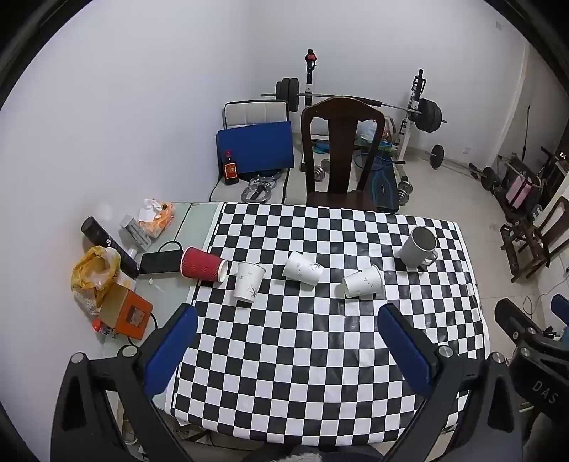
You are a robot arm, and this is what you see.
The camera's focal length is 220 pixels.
The camera is separated from the worktop seen at (320, 355) by 0.46m.
Relative to the camera, the point at (308, 125) sits at a depth of 0.94m.
Looking through the camera, the point at (447, 219) is about 1.63m away.
Between the point at (145, 195) and the point at (174, 302), the greater distance from the camera belongs to the point at (145, 195).
The camera is separated from the point at (252, 348) by 0.48m.
